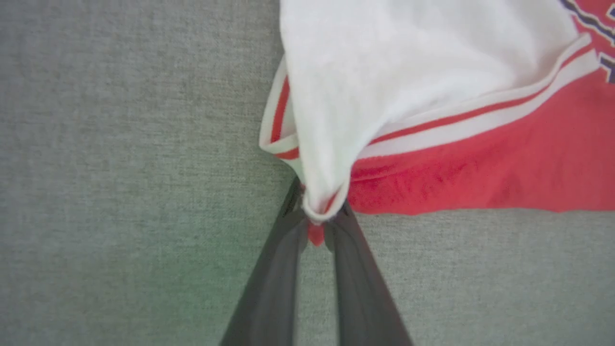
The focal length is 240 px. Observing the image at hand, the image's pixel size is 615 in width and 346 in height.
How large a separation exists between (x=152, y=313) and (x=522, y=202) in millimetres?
184

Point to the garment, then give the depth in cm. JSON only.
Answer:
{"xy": [432, 72], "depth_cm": 9.5}

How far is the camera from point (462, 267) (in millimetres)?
120

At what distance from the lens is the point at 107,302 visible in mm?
97

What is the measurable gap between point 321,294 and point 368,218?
0.145ft

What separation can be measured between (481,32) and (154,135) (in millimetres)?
147

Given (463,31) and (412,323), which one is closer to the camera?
(463,31)

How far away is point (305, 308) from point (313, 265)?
0.02 meters

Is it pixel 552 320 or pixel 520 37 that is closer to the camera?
pixel 520 37

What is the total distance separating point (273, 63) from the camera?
0.316ft

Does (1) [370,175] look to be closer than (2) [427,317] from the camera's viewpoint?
Yes

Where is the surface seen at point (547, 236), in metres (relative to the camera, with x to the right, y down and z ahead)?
(0.135, 0.041, 0.124)

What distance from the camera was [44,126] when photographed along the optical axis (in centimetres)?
8.8

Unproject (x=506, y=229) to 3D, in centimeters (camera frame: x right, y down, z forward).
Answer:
(10.5, 3.5, 11.9)

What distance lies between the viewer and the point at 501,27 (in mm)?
101

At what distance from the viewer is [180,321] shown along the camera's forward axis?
104mm

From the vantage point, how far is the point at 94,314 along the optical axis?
0.10 meters

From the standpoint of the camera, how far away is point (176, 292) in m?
0.10
